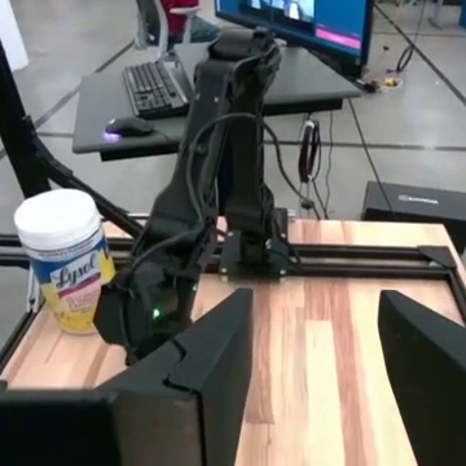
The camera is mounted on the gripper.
1. How long is the large round white-topped yellowish container seen at (57, 215) at its longest point?
22.5 cm.
